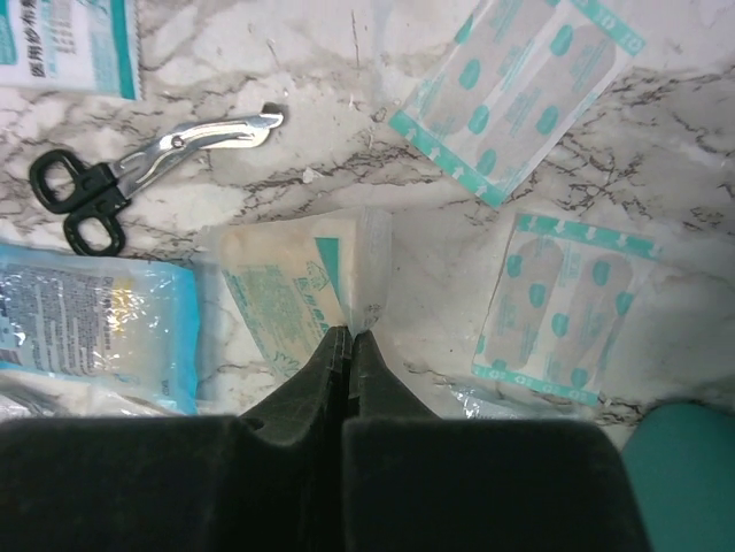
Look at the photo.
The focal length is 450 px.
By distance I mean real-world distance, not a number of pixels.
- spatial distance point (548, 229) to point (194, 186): 17.5 cm
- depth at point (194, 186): 22.9 cm
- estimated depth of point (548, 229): 20.8 cm
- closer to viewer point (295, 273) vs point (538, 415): point (295, 273)
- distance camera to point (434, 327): 23.2 cm
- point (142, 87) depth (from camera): 21.7 cm
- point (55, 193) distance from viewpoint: 24.3 cm
